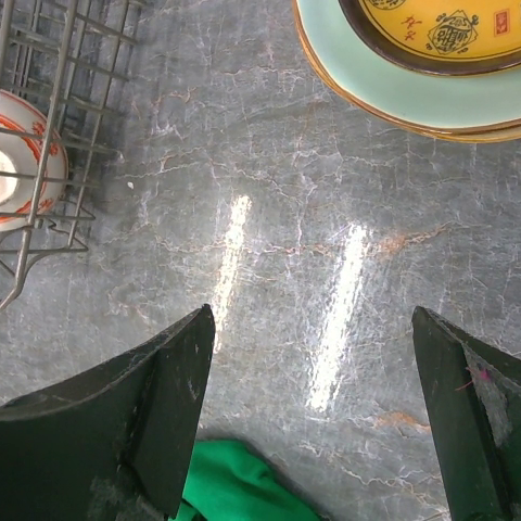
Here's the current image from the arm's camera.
What lateral offset do the fingertips have to make up to be aligned with the bowl at (x=14, y=152)? Answer: 21.7cm to the left
Tell me the along-axis distance from the gripper's tips to the bowl at (x=14, y=152). Answer: 17.9cm
Along the approach direction, how far must the gripper still advance to reach the yellow-patterned plate at (x=434, y=37)? Answer: 12.7cm
How far left or right should I steer the arm to line up with the yellow-patterned plate at (x=434, y=37)? Answer: 5.7cm to the right
